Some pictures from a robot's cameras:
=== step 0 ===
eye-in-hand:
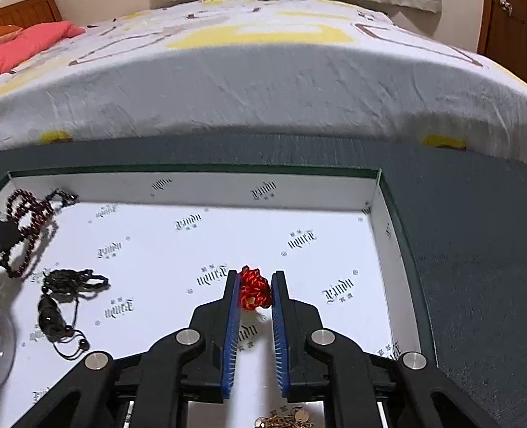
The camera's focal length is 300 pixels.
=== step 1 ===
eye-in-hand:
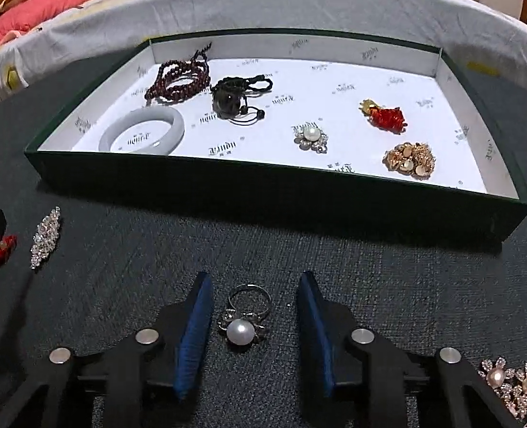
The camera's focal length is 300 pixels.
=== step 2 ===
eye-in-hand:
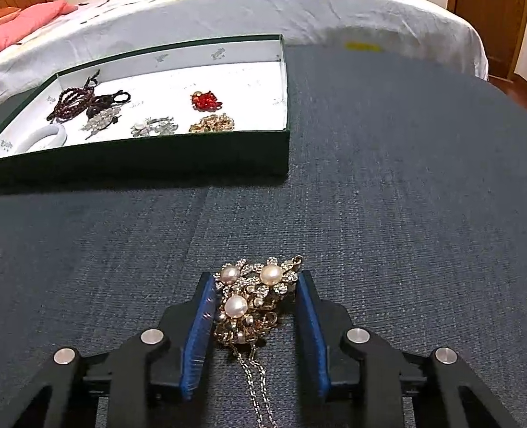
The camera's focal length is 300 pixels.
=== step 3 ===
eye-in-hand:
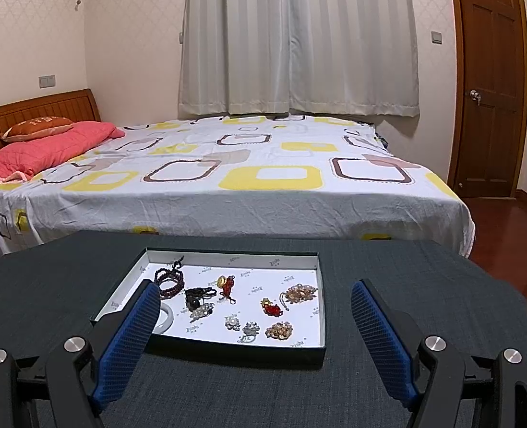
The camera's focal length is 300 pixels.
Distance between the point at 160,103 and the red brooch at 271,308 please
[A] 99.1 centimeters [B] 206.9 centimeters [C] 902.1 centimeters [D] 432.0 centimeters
B
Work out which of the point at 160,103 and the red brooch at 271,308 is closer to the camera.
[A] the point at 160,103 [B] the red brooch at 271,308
B
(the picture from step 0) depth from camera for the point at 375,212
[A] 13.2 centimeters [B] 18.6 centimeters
B
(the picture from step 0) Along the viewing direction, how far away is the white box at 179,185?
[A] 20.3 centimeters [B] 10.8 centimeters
A
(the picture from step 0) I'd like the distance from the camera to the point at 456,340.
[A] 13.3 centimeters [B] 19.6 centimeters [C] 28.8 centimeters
A
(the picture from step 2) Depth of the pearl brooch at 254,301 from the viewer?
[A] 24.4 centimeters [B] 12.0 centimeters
B
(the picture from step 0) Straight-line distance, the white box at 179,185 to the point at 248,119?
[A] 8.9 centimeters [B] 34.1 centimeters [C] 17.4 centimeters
C
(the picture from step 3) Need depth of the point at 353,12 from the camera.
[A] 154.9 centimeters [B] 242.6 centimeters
A
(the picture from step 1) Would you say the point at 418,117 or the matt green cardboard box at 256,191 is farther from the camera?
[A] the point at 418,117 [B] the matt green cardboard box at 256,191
A
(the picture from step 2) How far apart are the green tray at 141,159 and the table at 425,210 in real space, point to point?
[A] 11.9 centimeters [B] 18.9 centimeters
B
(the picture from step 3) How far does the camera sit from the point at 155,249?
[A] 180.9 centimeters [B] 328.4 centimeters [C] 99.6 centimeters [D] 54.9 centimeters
D
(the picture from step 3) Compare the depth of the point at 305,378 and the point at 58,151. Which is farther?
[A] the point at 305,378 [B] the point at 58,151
B
